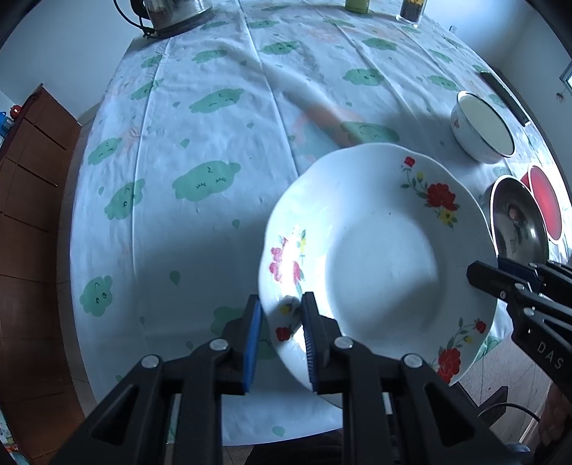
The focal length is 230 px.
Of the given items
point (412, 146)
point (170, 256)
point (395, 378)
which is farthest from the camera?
point (412, 146)

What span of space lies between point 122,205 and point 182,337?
167mm

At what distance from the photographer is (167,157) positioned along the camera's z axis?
9.10 inches

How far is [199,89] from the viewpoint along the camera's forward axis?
263mm

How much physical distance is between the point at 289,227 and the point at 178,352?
0.16 m

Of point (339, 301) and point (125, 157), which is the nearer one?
point (339, 301)

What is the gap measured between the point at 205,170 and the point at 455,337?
0.27 metres

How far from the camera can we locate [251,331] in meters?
0.09

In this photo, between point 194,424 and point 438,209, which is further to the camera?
point 438,209

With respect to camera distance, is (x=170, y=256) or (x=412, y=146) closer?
(x=170, y=256)

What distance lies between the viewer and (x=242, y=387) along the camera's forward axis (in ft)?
0.20

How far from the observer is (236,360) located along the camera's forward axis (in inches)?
2.75

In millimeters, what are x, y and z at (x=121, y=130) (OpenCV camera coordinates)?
(-250, -159, 257)

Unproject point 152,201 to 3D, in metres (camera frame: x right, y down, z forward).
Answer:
(-0.144, -0.034, 0.216)

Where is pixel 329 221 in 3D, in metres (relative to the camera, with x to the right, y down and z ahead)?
(0.028, -0.007, 0.146)

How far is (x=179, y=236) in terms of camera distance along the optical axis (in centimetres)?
20.4

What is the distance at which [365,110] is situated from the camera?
0.24 meters

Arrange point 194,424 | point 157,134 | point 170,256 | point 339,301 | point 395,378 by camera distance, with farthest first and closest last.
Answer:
point 157,134 → point 170,256 → point 339,301 → point 395,378 → point 194,424

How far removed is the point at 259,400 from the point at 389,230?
0.584ft

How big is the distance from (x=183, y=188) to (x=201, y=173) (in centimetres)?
2.5

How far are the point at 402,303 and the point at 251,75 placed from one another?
32.3 cm

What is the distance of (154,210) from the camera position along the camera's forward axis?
21.4cm

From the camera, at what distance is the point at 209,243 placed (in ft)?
0.66
